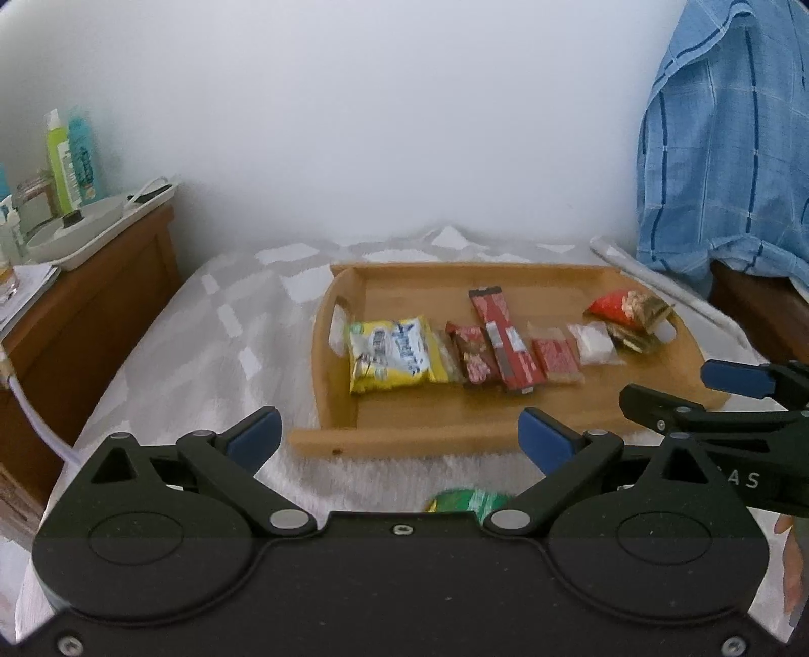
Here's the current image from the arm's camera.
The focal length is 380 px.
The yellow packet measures 7.9 cm across.
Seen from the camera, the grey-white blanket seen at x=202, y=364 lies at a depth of 33.0 cm.
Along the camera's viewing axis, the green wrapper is 20.0 cm out.
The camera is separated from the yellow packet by 29.3 cm.
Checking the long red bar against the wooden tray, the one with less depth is the wooden tray.
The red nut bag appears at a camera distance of 33.5 cm.
